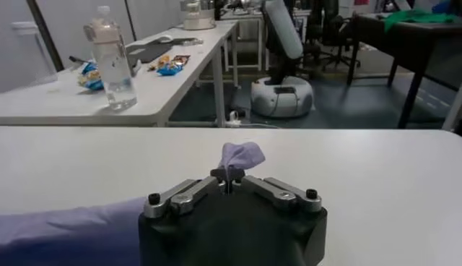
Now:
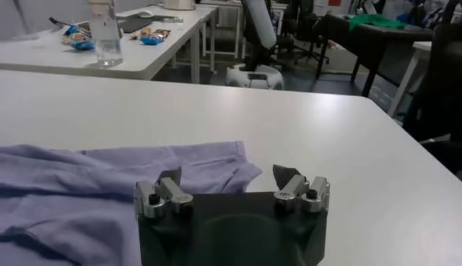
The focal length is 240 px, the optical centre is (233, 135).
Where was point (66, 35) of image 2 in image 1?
[83, 73]
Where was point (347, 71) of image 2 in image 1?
[383, 73]
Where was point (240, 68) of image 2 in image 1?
[265, 82]
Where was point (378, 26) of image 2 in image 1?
[421, 23]
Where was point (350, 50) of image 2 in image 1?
[385, 51]
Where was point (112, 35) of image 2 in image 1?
[123, 75]
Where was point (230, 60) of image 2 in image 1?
[254, 73]
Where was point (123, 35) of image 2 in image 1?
[141, 66]
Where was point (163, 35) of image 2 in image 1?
[182, 62]
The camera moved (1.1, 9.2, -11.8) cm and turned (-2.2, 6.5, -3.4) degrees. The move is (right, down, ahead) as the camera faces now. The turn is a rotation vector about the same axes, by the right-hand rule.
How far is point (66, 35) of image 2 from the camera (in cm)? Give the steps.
Match in image 1: (83, 73)
Lens distortion: small
With the camera's turn undone = (83, 73) rotated by (2.2, -6.5, 3.4) degrees = (45, 47)
Shift in x = 45 - 66 = -21 px
Pixels from centre = 45 - 233 = -188 px
Depth = (focal length · move right - pixels from centre · move ahead) / shift = (240 · 1.1 - (-188) · (-11.8)) / (-21) = (264 - 2218.4) / (-21) = -1954.4 / (-21) = 93.1 cm
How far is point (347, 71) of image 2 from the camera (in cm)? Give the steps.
Match in image 1: (383, 73)
Lens distortion: small
With the camera's turn undone = (383, 73) rotated by (2.2, -6.5, 3.4) degrees = (352, 75)
Shift in x = 352 - 347 = 5 px, too small to triangulate
Estimated depth ≈ 339.7 cm
